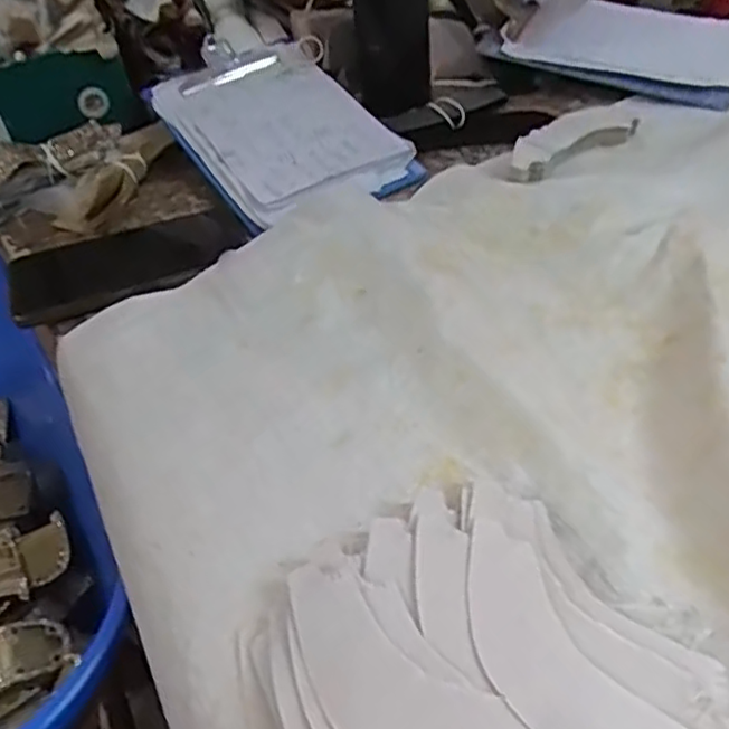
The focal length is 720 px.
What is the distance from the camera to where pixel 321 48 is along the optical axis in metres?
0.667

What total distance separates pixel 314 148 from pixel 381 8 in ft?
0.469

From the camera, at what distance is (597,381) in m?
0.391

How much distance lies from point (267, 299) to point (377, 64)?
0.316 metres

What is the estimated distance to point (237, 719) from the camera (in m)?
0.289

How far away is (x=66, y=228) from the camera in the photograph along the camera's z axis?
22.30 inches

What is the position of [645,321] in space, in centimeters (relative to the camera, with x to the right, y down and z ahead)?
(16.3, -2.5, 41.8)

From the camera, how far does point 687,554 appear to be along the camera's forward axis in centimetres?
31.4

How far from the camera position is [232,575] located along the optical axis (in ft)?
1.090

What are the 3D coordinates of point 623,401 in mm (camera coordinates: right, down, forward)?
(137, 20, 380)

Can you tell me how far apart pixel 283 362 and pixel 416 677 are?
8.37 inches

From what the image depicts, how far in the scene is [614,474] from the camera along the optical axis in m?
0.345

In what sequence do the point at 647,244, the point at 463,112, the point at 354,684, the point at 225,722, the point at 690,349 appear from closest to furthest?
1. the point at 354,684
2. the point at 225,722
3. the point at 690,349
4. the point at 647,244
5. the point at 463,112

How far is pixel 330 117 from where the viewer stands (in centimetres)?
61.0

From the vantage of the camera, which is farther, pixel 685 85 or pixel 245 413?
pixel 685 85

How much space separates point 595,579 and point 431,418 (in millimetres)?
118

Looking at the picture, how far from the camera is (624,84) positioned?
2.122 ft

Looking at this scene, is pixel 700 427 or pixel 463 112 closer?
pixel 700 427

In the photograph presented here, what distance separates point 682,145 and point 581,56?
162 millimetres

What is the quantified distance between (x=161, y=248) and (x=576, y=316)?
1.080 feet

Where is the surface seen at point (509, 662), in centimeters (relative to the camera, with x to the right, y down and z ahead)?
(5.3, 10.9, 26.3)

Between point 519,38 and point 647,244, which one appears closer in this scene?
point 647,244

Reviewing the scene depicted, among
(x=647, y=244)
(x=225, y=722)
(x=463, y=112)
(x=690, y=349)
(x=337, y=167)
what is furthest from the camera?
(x=463, y=112)
